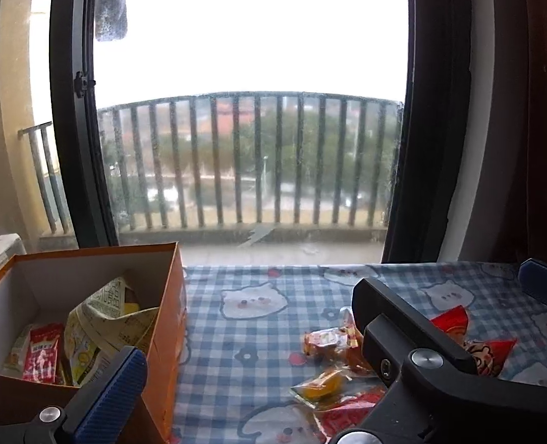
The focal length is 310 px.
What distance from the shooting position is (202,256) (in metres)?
0.78

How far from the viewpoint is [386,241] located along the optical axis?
77.2 centimetres

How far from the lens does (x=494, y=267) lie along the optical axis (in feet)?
1.75

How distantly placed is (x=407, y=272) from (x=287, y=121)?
0.40m

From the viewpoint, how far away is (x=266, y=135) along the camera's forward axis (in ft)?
2.22

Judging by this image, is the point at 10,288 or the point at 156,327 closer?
the point at 156,327

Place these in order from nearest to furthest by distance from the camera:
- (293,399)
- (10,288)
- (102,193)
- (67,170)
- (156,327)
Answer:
(156,327) → (293,399) → (10,288) → (67,170) → (102,193)

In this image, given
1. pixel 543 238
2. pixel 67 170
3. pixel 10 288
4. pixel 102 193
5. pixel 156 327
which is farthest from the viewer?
pixel 102 193

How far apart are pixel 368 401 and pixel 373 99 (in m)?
0.60

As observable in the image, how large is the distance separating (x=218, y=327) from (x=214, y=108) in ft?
1.52

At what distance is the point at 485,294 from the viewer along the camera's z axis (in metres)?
0.47

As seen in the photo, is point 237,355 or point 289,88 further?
point 289,88

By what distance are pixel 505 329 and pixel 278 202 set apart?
0.56m

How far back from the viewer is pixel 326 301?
46.8 centimetres

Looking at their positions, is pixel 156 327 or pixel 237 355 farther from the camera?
pixel 237 355

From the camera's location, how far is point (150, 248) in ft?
1.28

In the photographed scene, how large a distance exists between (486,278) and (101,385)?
64.7cm

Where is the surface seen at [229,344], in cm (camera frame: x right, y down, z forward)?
(-5.8, 16.1, 38.4)

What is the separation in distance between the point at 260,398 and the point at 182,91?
23.98 inches

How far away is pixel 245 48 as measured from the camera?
0.59m

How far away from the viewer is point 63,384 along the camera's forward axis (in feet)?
0.87

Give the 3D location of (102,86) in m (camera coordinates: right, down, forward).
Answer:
(-0.392, -0.328, 0.597)

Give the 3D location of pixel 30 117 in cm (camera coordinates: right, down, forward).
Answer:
(-195.7, -93.2, 185.8)
